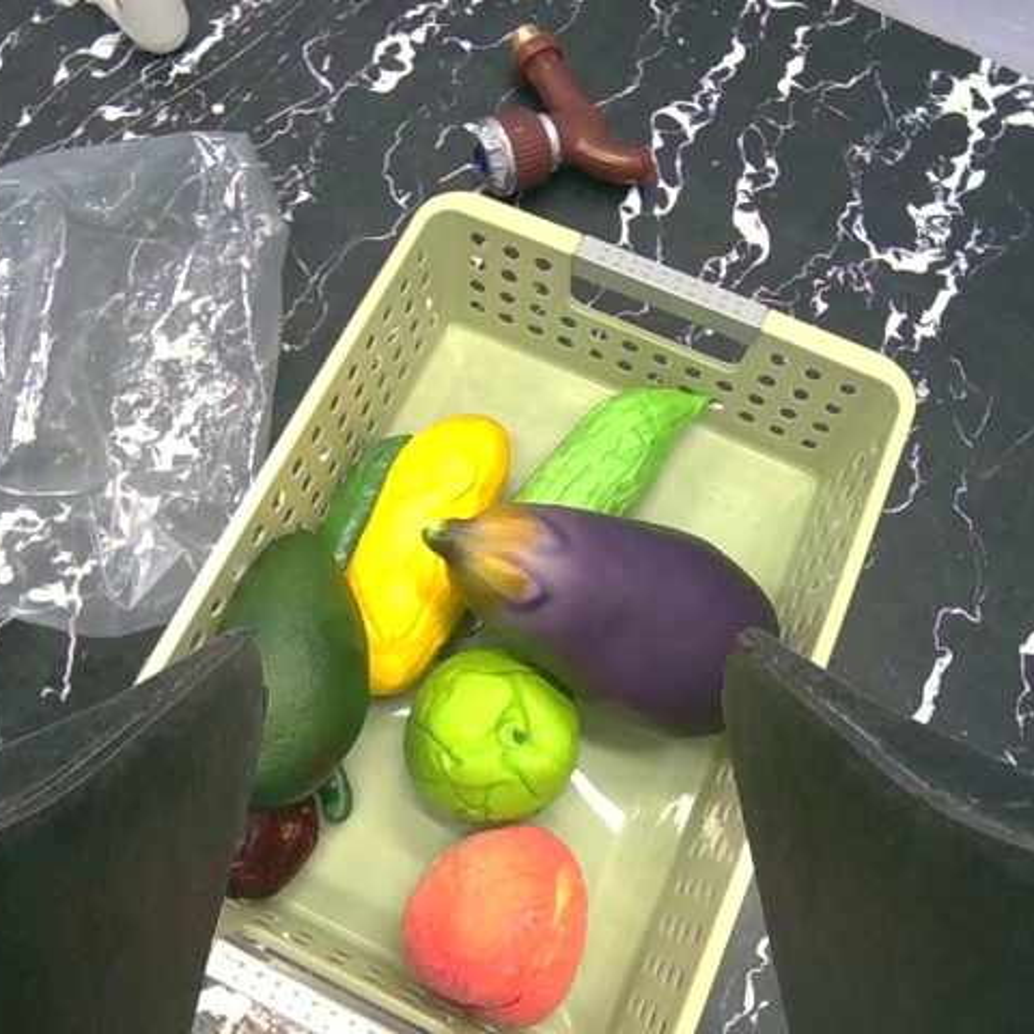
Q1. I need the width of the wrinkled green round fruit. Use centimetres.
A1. roughly 6.1 centimetres

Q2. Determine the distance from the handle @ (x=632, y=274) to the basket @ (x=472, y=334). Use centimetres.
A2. roughly 10.3 centimetres

